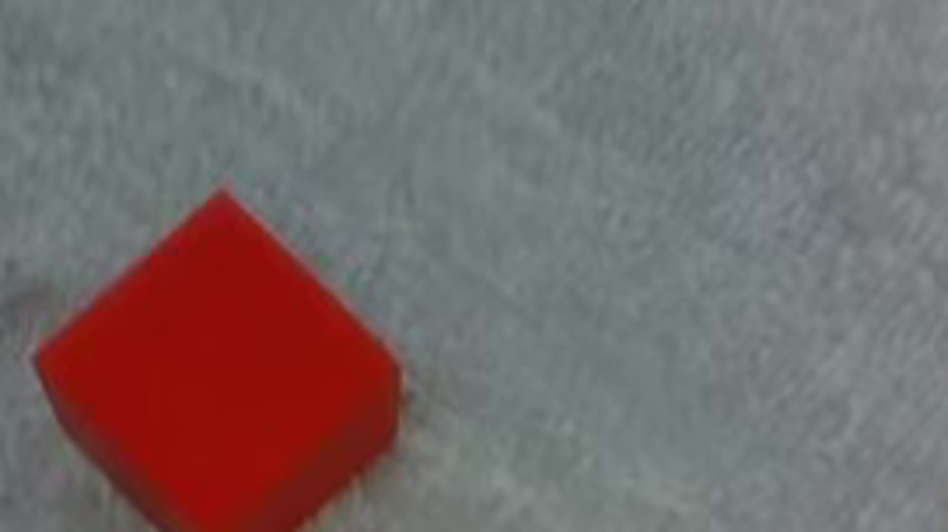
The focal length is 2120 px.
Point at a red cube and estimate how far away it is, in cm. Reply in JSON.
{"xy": [218, 383], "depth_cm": 28.2}
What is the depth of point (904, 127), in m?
0.33
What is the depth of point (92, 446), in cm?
29.9
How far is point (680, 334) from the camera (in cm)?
32.3
